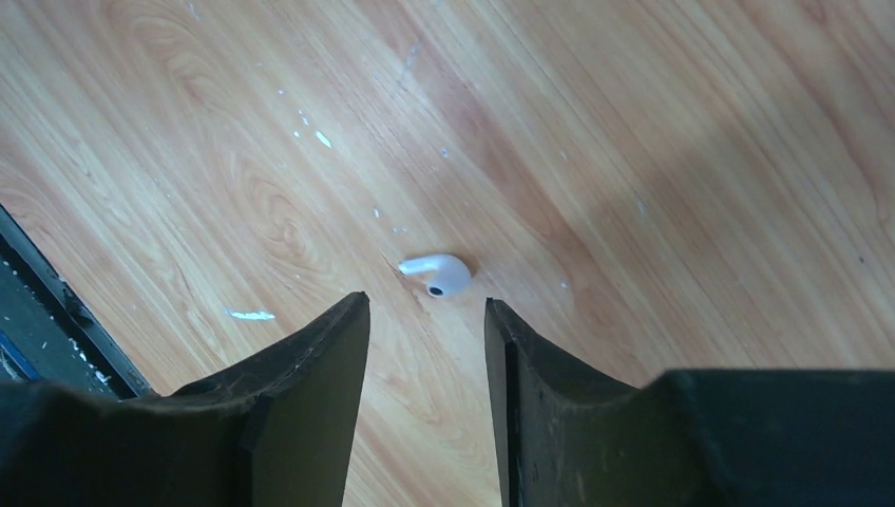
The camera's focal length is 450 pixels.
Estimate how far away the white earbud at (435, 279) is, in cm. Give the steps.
Physical span: about 1.9 cm
Edge pixels: (431, 255), (439, 297)
Span in pixels = sqrt((439 - 431)^2 + (297 - 255)^2) = 43 px
Depth = focal length * physical span / span in pixels = 450 * 1.9 / 43 = 19.9 cm
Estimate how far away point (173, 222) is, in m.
0.235
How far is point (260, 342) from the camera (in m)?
0.241
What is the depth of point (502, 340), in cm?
10.1
